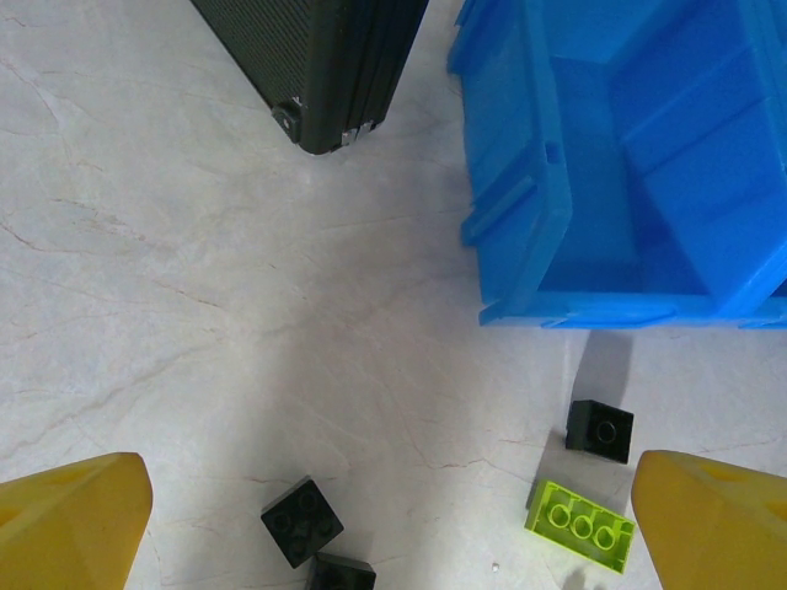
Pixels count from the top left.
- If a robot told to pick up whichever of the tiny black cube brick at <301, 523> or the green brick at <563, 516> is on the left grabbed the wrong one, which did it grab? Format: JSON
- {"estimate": "the green brick"}
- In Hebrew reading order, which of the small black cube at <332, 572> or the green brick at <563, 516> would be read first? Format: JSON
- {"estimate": "the green brick"}
